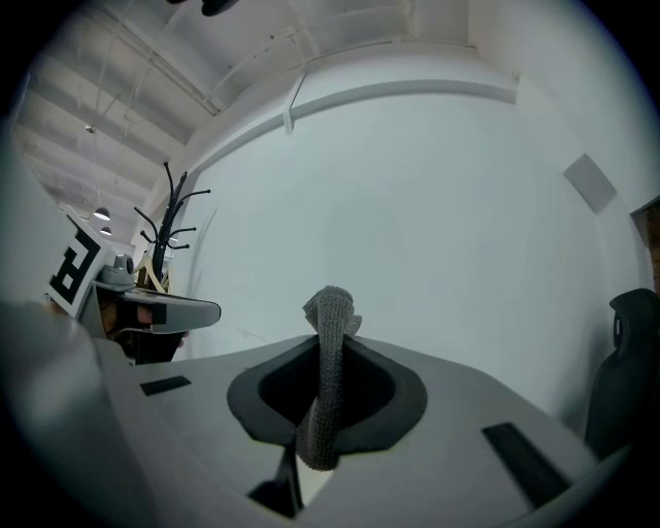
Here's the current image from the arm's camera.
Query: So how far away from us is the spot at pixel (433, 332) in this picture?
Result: 313 mm
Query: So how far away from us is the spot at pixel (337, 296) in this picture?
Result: 102 mm
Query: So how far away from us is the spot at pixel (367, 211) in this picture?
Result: 437 mm
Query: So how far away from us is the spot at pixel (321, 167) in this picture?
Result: 537 mm
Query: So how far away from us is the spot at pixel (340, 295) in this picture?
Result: 103 mm
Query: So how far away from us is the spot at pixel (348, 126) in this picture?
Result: 549 mm
